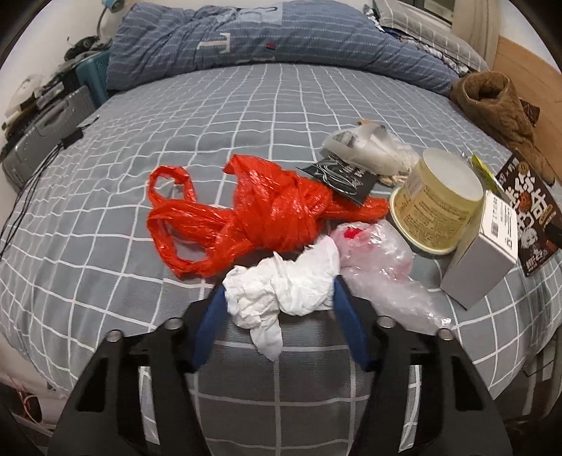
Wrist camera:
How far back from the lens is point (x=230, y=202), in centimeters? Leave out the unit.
19

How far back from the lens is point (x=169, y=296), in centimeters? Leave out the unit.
13

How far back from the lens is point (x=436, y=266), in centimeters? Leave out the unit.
15

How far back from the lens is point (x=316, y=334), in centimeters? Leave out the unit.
12

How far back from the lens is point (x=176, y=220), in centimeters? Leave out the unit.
13

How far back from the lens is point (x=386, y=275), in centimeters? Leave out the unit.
11

